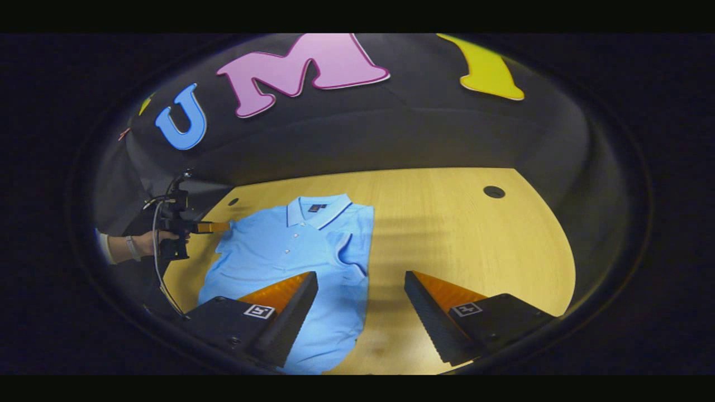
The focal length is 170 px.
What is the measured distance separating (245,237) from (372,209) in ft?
1.11

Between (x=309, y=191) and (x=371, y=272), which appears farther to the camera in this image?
(x=309, y=191)

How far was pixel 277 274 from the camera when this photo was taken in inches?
10.89

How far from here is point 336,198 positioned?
0.41 m

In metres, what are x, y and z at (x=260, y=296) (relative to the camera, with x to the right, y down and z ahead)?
(-0.068, 0.065, 0.088)

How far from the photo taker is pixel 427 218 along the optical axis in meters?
0.31

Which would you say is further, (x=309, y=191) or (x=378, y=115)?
(x=309, y=191)

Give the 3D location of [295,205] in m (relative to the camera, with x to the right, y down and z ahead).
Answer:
(-0.162, -0.025, 0.417)

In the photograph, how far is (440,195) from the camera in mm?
353

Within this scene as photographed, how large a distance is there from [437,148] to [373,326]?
466 mm

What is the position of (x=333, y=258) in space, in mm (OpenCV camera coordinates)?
(-43, 89, 291)

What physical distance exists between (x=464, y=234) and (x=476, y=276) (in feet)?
0.32

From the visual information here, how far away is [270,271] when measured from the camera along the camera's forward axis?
284mm

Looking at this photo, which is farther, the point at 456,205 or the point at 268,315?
the point at 456,205

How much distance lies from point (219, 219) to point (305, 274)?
566 millimetres

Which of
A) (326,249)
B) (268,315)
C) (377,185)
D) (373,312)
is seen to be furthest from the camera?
(377,185)

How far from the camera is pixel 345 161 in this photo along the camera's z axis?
461 mm

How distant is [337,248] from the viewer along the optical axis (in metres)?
0.31

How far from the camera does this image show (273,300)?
87 mm

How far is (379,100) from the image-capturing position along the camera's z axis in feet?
0.91

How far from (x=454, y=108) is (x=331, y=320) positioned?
52.6 centimetres

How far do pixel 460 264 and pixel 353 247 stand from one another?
0.19 metres

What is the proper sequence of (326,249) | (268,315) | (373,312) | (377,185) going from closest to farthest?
(268,315) < (373,312) < (326,249) < (377,185)
